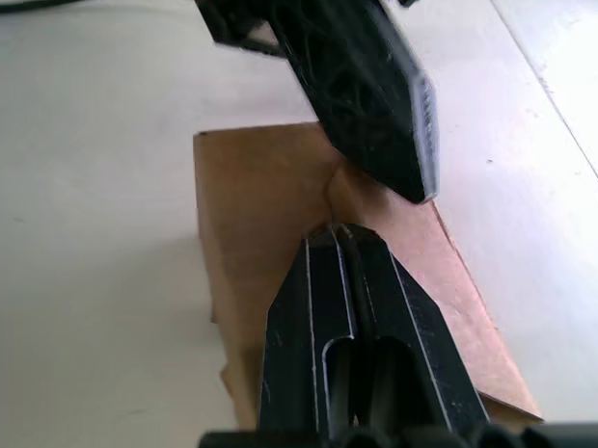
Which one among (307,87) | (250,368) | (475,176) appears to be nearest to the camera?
(250,368)

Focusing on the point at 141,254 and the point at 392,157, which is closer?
the point at 392,157

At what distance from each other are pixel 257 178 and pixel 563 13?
0.293 m

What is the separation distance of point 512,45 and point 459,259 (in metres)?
0.216

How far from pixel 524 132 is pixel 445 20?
0.318 feet

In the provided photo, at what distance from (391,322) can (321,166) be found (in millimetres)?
63

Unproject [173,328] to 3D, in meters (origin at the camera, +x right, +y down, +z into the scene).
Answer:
(-0.044, 0.036, 0.132)

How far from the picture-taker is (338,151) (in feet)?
0.386

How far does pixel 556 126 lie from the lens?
21.8 centimetres

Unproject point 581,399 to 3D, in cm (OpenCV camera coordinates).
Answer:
(11.1, 6.9, 14.6)

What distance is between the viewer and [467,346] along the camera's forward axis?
9.0 centimetres

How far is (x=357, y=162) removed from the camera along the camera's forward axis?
11.1 cm

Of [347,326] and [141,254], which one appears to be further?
[141,254]

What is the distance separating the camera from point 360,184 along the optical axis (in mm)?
111

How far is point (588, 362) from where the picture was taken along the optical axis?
0.152m

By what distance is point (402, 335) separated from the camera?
6.1 cm

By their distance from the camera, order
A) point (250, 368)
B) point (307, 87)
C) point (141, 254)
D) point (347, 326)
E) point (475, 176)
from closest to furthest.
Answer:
point (347, 326) < point (250, 368) < point (307, 87) < point (141, 254) < point (475, 176)

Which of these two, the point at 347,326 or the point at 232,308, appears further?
the point at 232,308

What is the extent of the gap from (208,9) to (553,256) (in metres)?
0.177

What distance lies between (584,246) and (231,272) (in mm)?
177

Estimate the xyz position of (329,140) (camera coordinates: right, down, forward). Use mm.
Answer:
(9, -25, 113)

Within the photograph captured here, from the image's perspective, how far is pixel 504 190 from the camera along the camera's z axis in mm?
190

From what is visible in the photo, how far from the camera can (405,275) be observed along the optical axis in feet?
0.249
